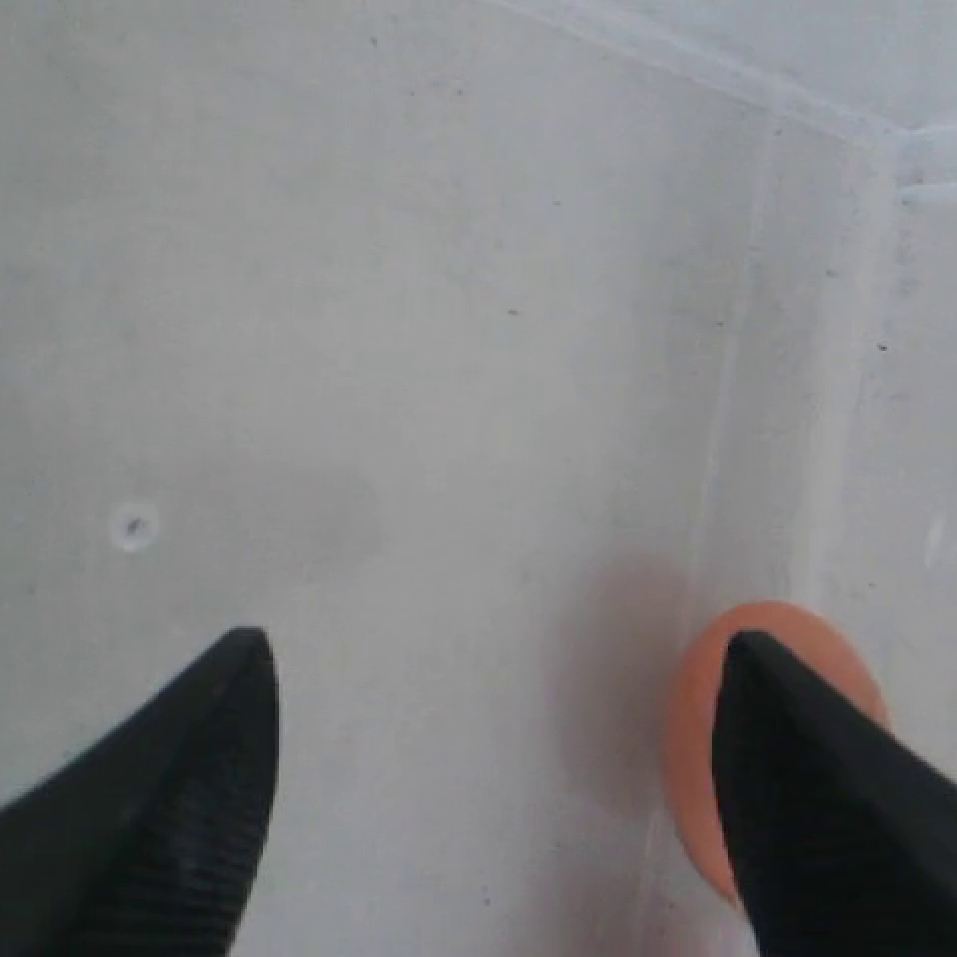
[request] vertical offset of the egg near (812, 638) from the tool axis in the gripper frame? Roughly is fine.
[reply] 3 centimetres down
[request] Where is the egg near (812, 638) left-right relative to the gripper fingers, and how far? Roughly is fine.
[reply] 6 centimetres to the right
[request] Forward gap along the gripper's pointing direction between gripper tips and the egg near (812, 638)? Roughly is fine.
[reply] 6 centimetres
